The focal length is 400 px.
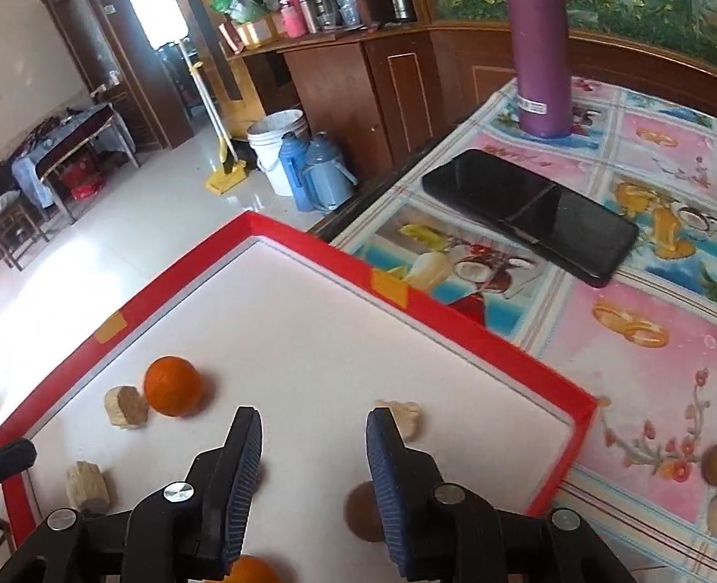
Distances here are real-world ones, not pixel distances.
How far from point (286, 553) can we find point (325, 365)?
10.2 cm

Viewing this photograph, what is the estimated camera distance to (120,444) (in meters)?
0.191

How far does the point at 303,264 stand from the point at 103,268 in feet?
7.325

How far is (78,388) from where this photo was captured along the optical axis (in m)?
0.225

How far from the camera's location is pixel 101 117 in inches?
107.93

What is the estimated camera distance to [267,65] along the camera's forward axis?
177.4cm

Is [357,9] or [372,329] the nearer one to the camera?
[372,329]

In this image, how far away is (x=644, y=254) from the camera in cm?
23.0

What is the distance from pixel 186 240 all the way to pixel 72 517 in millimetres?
2056

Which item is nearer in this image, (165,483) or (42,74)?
(165,483)

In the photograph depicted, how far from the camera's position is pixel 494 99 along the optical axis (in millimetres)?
415

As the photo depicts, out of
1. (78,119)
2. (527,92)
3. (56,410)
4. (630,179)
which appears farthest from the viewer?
(78,119)

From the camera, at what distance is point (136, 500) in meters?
0.166

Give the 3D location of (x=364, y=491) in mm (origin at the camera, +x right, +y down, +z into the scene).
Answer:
(4, 80, 145)

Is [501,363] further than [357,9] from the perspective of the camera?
No

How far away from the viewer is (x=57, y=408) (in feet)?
0.704

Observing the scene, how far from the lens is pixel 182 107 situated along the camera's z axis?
124.80 inches

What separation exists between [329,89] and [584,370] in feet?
4.992

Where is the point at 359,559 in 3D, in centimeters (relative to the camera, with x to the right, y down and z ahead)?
(0.4, 11.2, 13.9)

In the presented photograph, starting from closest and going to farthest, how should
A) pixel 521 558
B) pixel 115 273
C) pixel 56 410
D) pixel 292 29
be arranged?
1. pixel 521 558
2. pixel 56 410
3. pixel 292 29
4. pixel 115 273

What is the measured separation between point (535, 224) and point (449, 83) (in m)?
1.241

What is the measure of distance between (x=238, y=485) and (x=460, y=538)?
52mm

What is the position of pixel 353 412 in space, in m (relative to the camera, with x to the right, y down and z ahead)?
(-0.001, 0.060, 0.189)
